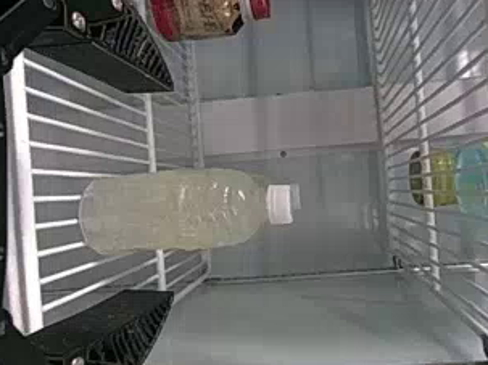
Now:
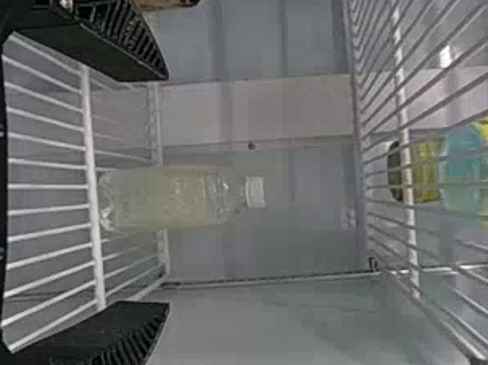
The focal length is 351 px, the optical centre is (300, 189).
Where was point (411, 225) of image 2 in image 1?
[432, 226]
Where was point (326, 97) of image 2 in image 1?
[351, 108]
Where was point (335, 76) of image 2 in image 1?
[359, 88]
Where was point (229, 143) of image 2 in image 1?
[264, 152]
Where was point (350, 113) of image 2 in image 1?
[373, 122]
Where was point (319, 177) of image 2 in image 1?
[346, 182]
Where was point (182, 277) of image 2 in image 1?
[223, 273]
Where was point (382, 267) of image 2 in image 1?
[406, 265]
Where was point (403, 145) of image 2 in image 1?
[423, 156]
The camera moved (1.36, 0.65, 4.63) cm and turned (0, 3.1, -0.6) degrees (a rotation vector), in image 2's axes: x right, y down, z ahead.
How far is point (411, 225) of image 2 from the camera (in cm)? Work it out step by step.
In image 1: (432, 226)
Lens distortion: small
Corrected for the turn = (432, 226) rotated by (0, -3.1, 0.6) degrees = (410, 227)
Parallax in y = 227 - 225 = 2 px, too small to triangulate
Depth by eye: about 29.8 cm
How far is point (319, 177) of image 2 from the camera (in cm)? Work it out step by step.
In image 1: (346, 182)
Lens distortion: small
Corrected for the turn = (346, 182) rotated by (0, -3.1, 0.6) degrees = (327, 182)
Parallax in x = 327 - 319 = 8 px, too small to triangulate
Depth by eye: about 50.1 cm
